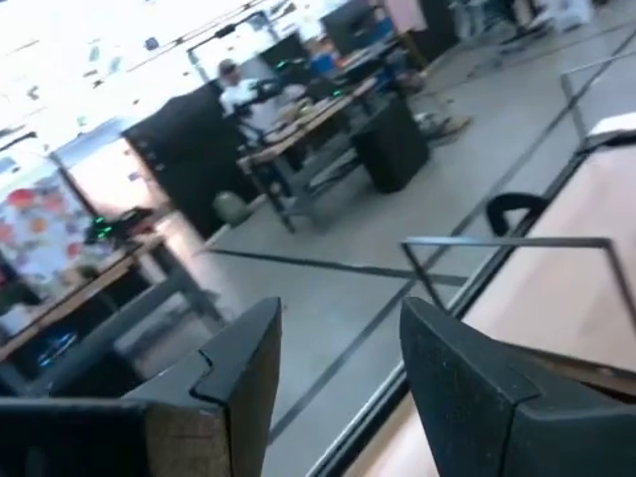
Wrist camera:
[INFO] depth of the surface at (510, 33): 5.181 metres
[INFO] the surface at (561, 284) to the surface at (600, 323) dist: 0.077 metres
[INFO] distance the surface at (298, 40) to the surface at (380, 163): 1.722 metres
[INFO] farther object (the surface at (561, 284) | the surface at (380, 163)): the surface at (380, 163)
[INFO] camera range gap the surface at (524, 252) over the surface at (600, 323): 0.154 metres
